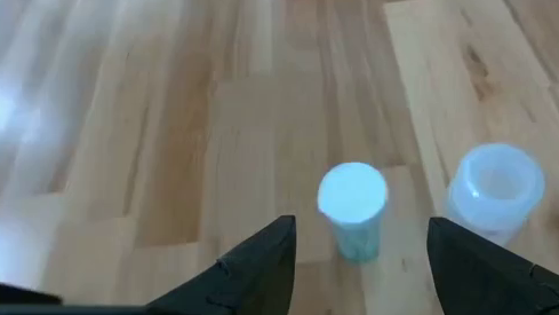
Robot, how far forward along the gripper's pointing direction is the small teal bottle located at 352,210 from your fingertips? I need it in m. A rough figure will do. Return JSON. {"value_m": 0.03}
